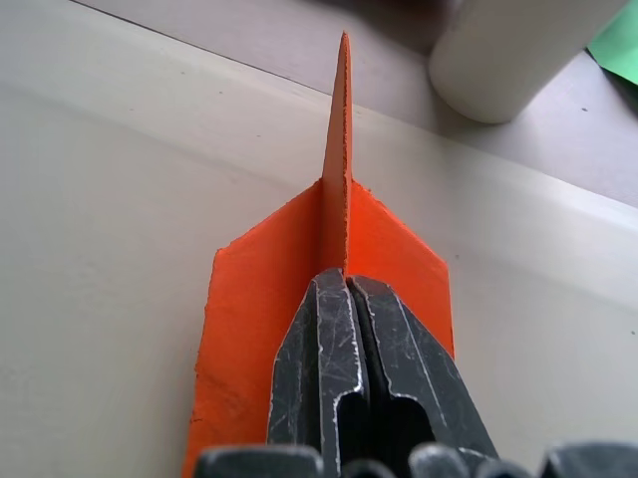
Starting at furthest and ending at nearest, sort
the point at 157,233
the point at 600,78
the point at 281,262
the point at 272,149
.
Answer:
1. the point at 600,78
2. the point at 272,149
3. the point at 157,233
4. the point at 281,262

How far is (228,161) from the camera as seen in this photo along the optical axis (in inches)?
6.84

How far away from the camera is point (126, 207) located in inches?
6.12

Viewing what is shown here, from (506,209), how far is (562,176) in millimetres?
50

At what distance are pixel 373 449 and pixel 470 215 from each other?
0.16 metres

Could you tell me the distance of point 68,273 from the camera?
142 millimetres

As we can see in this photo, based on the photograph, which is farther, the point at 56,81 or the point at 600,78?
the point at 600,78

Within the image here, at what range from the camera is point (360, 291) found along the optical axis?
7.8 centimetres

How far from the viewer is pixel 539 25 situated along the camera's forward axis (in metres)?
0.16

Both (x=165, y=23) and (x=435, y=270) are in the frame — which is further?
(x=165, y=23)

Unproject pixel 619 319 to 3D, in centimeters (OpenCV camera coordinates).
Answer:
(15.2, 4.1, 19.5)

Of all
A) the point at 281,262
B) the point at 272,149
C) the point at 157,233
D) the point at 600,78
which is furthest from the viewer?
the point at 600,78

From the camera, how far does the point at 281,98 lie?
0.634 ft

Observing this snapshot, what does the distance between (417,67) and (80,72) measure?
0.562ft

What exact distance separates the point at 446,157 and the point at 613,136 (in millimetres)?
126

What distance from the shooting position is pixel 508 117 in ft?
0.70

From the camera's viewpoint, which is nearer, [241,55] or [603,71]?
[241,55]

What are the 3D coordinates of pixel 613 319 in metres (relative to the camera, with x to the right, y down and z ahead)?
(0.149, 0.041, 0.194)

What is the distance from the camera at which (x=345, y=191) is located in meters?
0.11

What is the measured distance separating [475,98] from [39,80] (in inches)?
8.13

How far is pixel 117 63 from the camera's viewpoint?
17.9 cm

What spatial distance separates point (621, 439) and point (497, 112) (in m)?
0.17

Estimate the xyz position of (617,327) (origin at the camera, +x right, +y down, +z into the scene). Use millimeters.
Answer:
(150, 45, 193)
